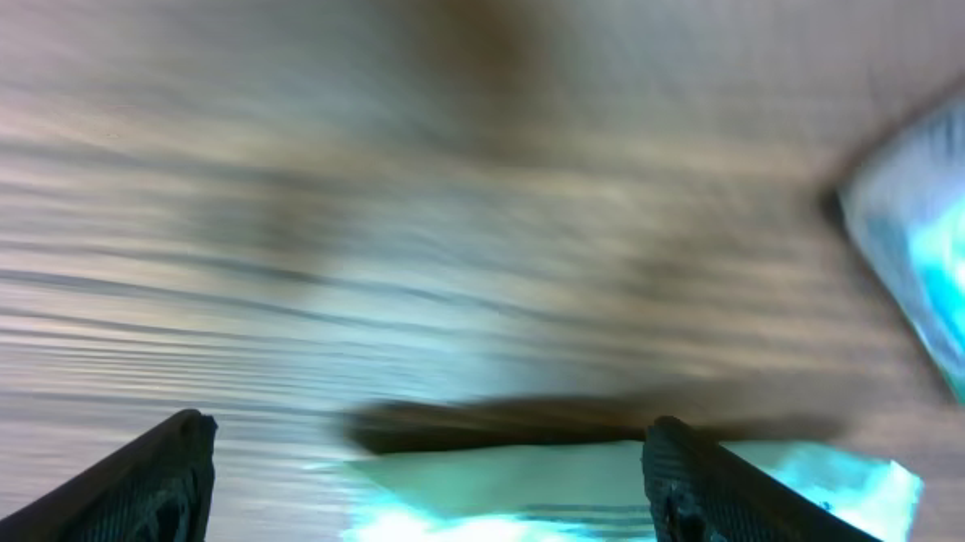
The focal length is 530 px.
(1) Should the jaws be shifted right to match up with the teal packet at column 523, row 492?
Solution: Yes.
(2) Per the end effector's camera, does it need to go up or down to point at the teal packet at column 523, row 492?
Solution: down
